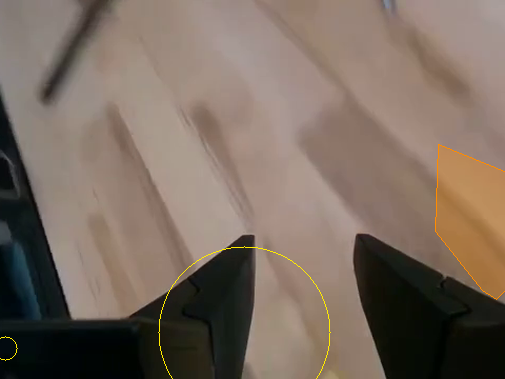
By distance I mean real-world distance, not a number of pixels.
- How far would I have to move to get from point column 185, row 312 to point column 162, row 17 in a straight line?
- 261 mm
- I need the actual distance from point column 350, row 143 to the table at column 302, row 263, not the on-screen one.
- 69 mm
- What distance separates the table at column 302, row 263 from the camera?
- 178 mm
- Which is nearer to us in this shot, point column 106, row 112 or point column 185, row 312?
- point column 185, row 312
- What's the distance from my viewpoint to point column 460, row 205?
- 153 mm
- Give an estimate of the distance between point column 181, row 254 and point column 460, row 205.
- 155 mm
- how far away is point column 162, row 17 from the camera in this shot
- 264 mm
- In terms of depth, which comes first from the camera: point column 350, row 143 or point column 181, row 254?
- point column 350, row 143
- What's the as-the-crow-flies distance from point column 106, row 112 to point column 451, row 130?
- 237 mm
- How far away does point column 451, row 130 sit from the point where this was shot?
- 161 mm
